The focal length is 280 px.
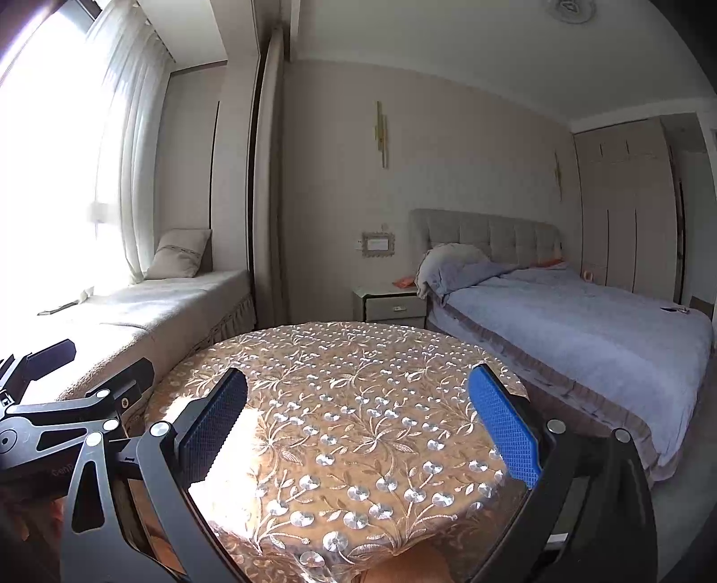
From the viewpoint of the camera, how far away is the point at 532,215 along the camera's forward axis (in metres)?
2.442

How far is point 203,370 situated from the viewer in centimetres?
53.1

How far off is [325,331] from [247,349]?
0.243 meters

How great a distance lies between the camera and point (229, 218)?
60.61 inches

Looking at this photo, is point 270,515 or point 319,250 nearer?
point 270,515

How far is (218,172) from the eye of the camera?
1.471 meters

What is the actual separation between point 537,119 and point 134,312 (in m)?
3.892

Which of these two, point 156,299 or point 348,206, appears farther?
point 348,206

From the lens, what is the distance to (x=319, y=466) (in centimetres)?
29.6

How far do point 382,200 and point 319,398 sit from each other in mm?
1926

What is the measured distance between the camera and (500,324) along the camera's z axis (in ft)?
3.978

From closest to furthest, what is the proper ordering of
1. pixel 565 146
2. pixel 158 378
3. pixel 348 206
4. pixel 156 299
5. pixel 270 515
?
pixel 270 515 < pixel 158 378 < pixel 156 299 < pixel 348 206 < pixel 565 146

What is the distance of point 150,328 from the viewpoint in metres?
0.474

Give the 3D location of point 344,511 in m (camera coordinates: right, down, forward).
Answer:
(-0.014, 0.226, 0.222)

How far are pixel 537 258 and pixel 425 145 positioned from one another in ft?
5.136

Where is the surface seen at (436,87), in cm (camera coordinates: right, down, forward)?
(74.9, -198.1, 201.0)

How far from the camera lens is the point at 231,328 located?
109.0 centimetres

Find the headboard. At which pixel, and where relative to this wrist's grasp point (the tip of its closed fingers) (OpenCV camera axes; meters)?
[515,237], offset (1.532, -0.591, 2.202)
